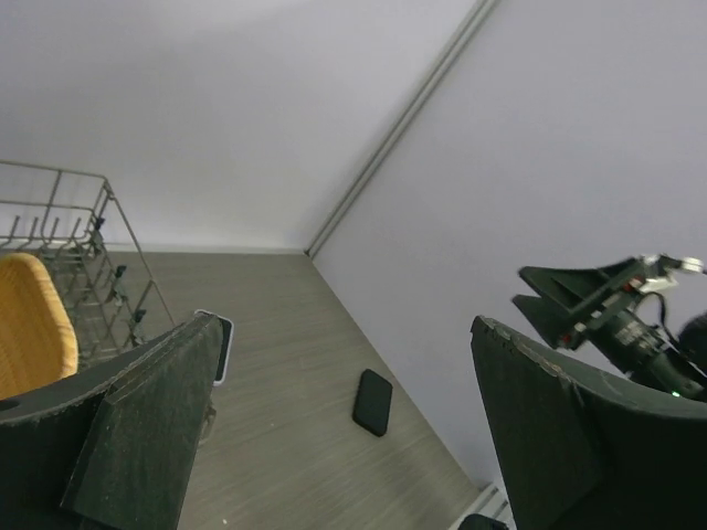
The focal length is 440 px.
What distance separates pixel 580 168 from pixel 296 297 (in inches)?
25.38

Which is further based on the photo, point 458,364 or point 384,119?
point 384,119

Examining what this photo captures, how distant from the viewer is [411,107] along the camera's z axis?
1009mm

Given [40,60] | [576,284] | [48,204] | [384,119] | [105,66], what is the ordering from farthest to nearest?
1. [384,119]
2. [48,204]
3. [105,66]
4. [40,60]
5. [576,284]

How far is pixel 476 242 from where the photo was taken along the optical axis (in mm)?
923

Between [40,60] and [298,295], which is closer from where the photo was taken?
[40,60]

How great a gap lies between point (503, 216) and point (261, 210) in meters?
0.53

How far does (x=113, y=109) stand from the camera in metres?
0.64

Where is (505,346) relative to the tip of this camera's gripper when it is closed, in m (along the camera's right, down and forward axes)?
(0.044, 0.003, -0.033)

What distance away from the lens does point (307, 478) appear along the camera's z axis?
67.6cm

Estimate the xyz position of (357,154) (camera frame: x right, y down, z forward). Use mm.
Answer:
(7, -273, 1046)

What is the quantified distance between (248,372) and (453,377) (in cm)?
45.0

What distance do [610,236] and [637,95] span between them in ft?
0.81

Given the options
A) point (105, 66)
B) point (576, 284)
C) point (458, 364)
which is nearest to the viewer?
point (576, 284)

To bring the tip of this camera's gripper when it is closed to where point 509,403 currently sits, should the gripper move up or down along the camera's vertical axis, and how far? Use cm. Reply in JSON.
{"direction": "down", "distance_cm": 1.8}

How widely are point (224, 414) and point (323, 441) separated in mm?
179

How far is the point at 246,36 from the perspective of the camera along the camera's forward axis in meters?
0.68

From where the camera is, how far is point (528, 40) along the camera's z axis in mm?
859

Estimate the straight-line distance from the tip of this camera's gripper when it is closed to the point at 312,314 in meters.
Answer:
0.86

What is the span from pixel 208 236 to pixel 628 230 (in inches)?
32.56

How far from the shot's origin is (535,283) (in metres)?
0.49

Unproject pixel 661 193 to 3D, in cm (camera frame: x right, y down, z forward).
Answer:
(51.6, -12.4, 72.1)

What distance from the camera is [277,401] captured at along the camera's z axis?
0.76 meters

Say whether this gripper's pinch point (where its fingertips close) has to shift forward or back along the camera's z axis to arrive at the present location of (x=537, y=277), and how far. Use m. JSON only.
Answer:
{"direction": "forward", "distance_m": 0.343}

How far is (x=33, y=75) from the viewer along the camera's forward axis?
54.7cm

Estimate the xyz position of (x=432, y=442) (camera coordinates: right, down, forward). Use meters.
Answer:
(0.164, 0.369, 0.911)

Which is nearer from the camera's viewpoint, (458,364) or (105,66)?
(105,66)
